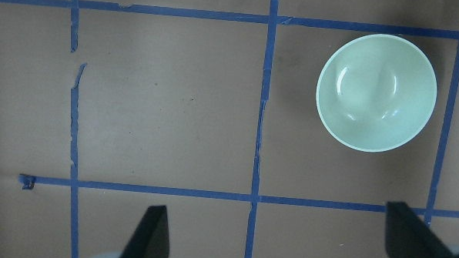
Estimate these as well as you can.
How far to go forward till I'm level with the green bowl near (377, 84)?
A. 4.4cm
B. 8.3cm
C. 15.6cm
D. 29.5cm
D.

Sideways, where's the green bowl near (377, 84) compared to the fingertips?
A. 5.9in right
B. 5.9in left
A.

